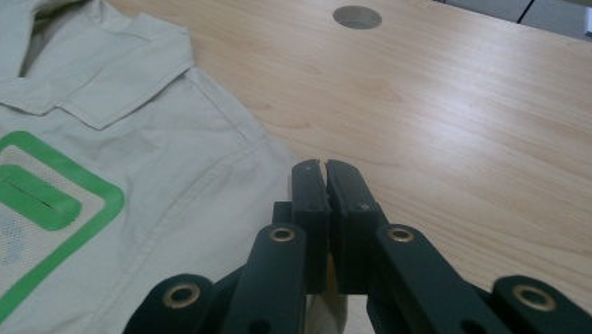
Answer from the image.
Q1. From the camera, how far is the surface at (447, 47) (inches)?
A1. It's 11 inches away.

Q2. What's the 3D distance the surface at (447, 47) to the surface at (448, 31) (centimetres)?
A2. Looks like 3 centimetres.

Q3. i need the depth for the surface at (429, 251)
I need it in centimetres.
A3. Approximately 7 centimetres.

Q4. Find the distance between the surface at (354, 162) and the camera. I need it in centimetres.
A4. Approximately 19 centimetres.

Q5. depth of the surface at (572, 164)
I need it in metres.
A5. It's 0.20 metres away.

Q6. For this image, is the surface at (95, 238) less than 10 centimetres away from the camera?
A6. no

